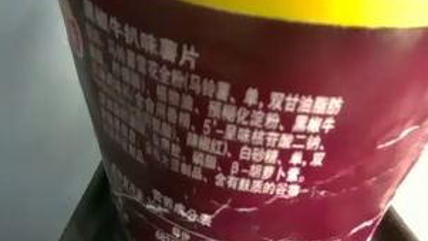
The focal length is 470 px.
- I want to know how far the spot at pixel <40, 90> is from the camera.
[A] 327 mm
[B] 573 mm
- A
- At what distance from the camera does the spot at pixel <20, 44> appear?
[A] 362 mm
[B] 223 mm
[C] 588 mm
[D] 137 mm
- A
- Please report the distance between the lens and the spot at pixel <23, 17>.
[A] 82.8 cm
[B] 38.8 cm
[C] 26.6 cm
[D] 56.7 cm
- B
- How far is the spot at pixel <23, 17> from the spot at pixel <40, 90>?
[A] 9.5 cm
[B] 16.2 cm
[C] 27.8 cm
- A
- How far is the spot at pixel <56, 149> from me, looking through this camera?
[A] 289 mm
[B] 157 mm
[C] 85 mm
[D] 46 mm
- A
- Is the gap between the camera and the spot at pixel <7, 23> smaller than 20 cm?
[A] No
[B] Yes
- A
